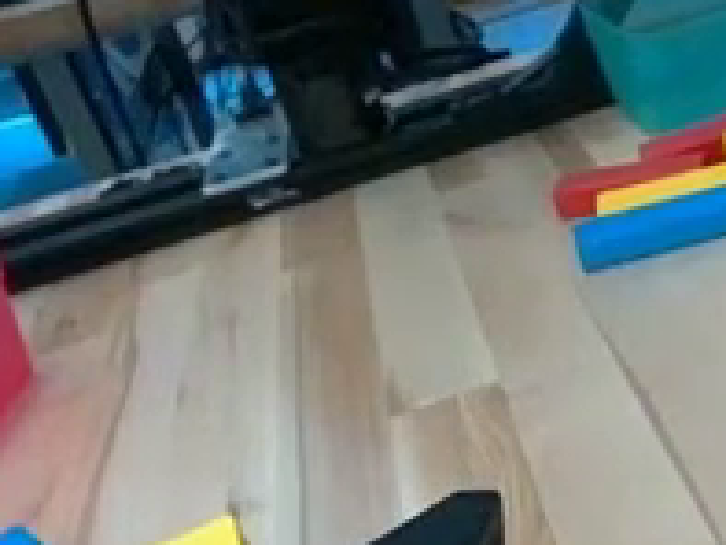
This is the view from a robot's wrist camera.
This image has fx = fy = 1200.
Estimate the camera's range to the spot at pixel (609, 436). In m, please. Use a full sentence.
The distance between the lens and the spot at pixel (609, 436) is 0.349 meters.
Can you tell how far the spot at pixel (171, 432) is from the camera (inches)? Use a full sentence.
From where the picture was taken, the spot at pixel (171, 432) is about 17.4 inches away.
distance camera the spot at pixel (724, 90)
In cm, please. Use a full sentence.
The distance from the camera to the spot at pixel (724, 90) is 57.9 centimeters.
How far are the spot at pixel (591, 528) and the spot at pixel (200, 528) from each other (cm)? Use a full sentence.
The distance of the spot at pixel (591, 528) from the spot at pixel (200, 528) is about 12.9 centimeters.
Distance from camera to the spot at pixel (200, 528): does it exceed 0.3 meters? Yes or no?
Yes
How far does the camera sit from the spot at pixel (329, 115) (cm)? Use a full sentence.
The spot at pixel (329, 115) is at a depth of 70.1 centimeters.
